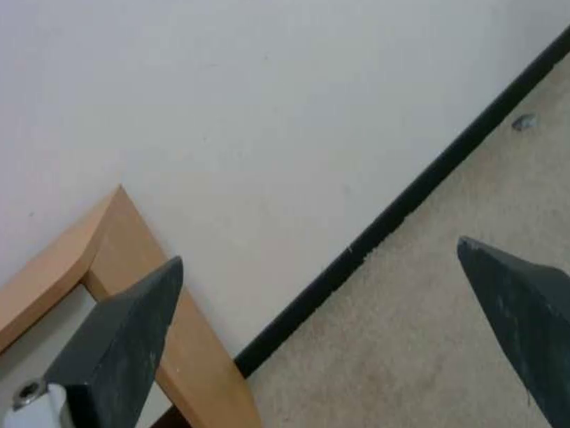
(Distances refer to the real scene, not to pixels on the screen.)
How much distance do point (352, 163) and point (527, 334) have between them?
789 millimetres

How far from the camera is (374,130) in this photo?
0.870 meters

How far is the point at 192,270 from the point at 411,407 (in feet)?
1.608

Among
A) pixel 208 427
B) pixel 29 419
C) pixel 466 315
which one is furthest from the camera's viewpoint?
pixel 466 315

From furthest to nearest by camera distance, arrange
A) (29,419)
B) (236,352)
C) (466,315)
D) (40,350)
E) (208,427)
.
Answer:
1. (236,352)
2. (466,315)
3. (208,427)
4. (40,350)
5. (29,419)

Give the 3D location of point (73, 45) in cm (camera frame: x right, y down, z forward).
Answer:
(-37.9, -22.7, 62.0)

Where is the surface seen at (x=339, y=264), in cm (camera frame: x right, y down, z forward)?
(14.4, 10.0, 89.9)

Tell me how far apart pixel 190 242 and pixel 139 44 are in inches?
12.25

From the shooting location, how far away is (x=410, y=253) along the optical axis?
33.46 inches

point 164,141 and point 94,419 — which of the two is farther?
point 164,141

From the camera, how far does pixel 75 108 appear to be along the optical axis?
0.636 metres

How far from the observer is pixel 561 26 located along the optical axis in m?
1.055

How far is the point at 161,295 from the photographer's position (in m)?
0.113

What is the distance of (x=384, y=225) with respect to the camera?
36.68 inches

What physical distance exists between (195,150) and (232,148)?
0.079 meters

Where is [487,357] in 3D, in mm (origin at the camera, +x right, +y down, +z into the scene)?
(351, 187, 573)

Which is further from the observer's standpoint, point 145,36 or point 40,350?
point 145,36

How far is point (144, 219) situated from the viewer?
703mm

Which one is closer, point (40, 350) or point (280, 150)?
point (40, 350)

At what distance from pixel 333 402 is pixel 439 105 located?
2.160ft

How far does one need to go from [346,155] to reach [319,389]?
0.419 m

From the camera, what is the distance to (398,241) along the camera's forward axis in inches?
35.71

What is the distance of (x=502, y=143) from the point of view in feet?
3.122
